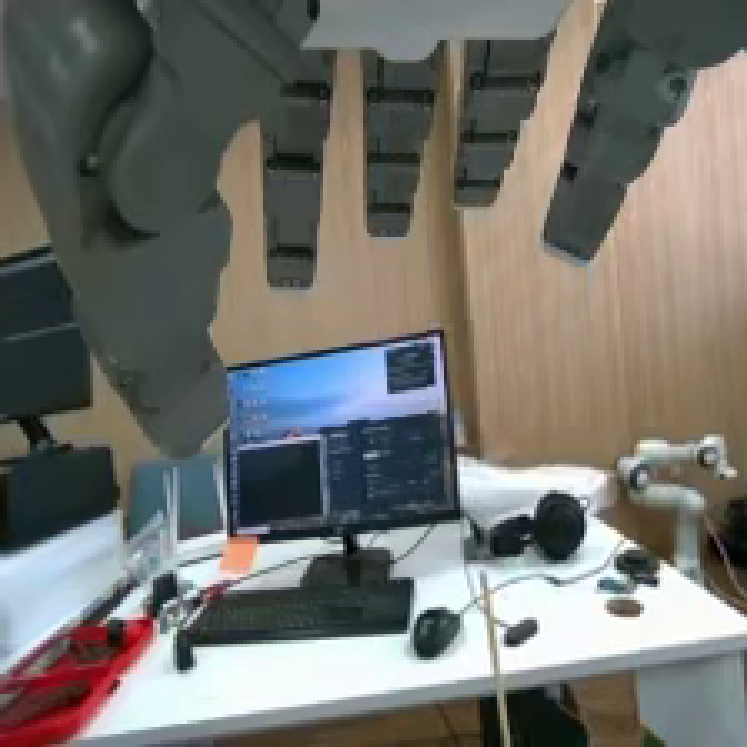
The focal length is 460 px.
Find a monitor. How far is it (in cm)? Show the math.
Pixel: (345, 441)
Edges: (230, 461), (452, 441)
Size in pixels = √((452 − 230)² + (461 − 441)²) = 223 px
Physical size ≈ 52.5 cm
Distance = focal length × physical size / size in pixels = 460 × 52.5 / 223 = 108.3 cm
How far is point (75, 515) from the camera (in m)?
1.134
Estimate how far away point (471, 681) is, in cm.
65.7
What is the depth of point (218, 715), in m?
0.659
